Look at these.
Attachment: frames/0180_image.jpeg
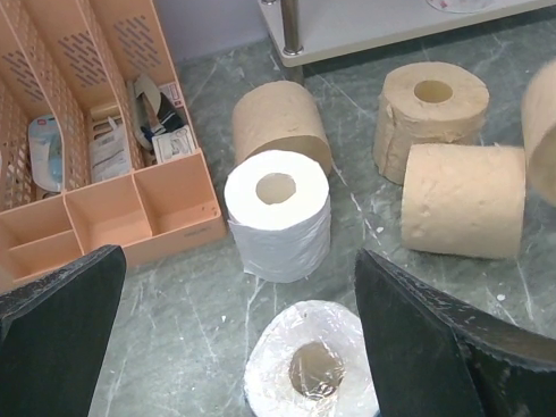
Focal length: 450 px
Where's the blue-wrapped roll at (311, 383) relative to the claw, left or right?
Right.
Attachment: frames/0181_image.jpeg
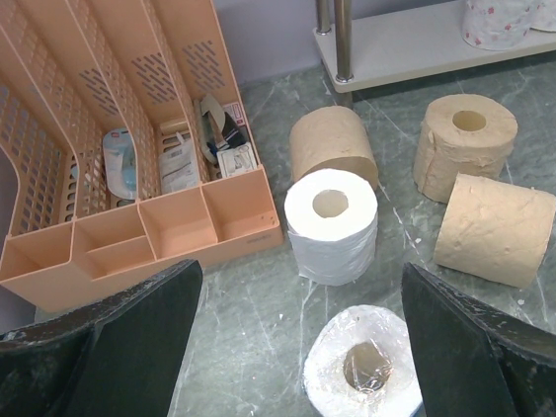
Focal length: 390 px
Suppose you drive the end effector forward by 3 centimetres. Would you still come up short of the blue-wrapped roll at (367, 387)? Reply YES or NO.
NO.
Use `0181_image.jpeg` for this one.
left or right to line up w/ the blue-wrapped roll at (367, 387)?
Right.
